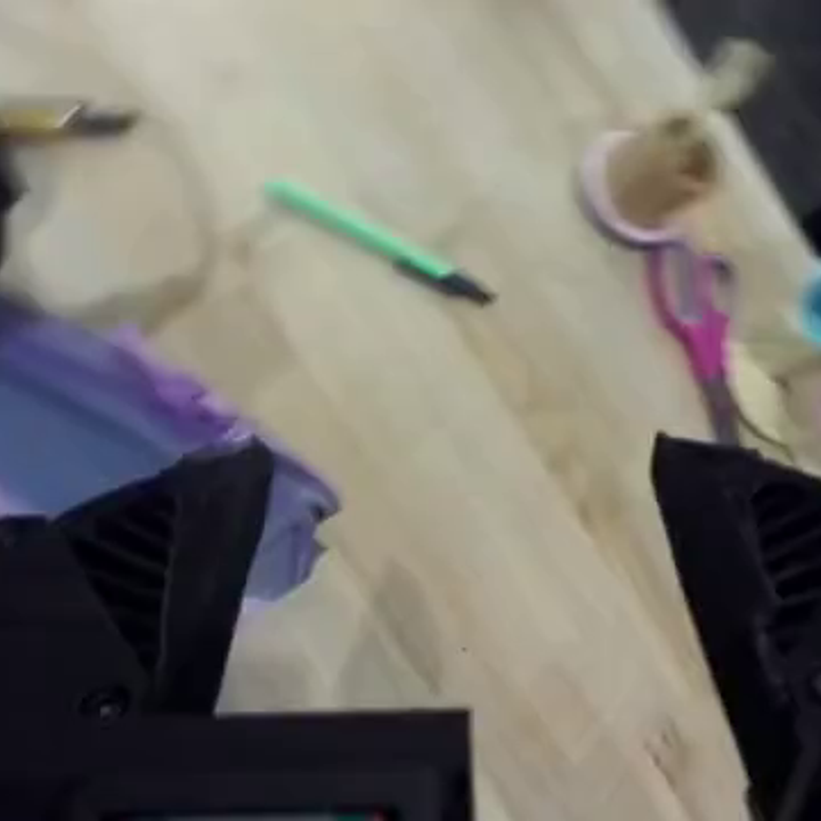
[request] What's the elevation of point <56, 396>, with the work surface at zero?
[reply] Its height is 3.3 in.
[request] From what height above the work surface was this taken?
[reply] It's 16.8 in up.
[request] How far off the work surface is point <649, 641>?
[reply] It's 0.0 in up.
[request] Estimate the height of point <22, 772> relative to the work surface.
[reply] Its height is 13.2 in.
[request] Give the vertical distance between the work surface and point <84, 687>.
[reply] It's 12.9 in up.
